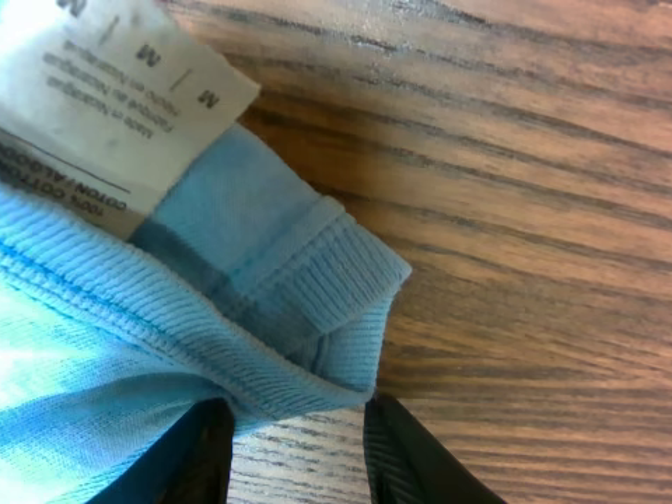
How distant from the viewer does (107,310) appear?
0.084 m

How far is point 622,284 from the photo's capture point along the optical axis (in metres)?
0.102

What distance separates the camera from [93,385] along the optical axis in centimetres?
9.5

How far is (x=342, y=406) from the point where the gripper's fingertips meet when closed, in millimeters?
11

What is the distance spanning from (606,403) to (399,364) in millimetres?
50

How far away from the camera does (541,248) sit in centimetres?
9.8

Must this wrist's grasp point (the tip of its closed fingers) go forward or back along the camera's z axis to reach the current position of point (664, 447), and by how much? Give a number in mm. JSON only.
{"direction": "forward", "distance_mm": 21}

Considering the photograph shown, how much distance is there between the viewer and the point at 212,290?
0.090 m

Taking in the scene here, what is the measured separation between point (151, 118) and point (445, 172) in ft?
0.186

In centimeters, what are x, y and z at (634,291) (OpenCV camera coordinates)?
(6.4, 0.9, 10.2)

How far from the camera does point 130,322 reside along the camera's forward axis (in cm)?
8.6

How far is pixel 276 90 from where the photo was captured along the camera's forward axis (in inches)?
3.33

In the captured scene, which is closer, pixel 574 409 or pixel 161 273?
pixel 161 273

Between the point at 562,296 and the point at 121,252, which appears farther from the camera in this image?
the point at 562,296

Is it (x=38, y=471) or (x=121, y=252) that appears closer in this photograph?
(x=121, y=252)

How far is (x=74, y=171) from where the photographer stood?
0.077 meters

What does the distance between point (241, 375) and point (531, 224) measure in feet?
0.221

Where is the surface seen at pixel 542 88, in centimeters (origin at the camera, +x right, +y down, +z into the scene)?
(3.9, -3.1, 8.8)

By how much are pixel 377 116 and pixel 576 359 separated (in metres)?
0.070

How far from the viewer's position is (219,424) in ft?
0.272

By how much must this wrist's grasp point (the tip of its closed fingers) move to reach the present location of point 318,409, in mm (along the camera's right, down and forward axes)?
(5, 0, 5)

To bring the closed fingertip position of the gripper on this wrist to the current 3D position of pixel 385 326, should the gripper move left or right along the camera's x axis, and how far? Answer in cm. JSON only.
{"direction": "right", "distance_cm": 1.9}

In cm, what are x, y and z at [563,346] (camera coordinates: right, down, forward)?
(5.0, 2.1, 10.5)
